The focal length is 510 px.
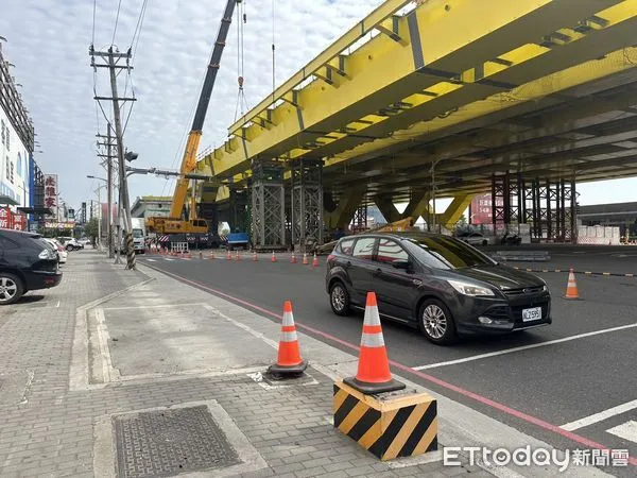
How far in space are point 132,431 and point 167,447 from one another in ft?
1.56

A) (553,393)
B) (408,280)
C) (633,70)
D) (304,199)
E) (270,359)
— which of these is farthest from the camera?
(304,199)

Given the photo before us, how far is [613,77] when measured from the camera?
60.2 feet

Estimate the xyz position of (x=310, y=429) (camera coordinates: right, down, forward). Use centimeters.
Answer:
(-6, 149, 399)

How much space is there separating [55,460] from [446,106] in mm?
20833

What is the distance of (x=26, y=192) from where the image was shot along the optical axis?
53.0 m

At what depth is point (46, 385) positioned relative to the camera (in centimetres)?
522

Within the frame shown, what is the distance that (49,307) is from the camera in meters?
10.8

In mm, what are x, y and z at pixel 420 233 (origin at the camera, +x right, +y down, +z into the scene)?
(1698, -97, 8461)

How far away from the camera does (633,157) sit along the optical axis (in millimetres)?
41094

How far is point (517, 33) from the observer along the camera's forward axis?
13.5m

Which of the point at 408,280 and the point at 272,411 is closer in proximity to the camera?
the point at 272,411

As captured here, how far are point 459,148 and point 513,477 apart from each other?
32.8 m

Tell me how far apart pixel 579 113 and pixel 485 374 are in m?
23.3

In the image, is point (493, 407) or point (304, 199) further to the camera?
point (304, 199)

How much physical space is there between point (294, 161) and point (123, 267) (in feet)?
57.3

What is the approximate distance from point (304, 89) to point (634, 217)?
209ft

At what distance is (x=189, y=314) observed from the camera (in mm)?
9695

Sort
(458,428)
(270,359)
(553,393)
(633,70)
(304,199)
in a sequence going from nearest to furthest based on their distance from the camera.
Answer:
1. (458,428)
2. (553,393)
3. (270,359)
4. (633,70)
5. (304,199)

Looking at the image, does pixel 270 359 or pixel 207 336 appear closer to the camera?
pixel 270 359

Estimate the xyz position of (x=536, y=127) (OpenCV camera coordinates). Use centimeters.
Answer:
(1174, -597, 2747)

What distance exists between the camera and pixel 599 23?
13844mm

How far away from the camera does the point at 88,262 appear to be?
3166 cm
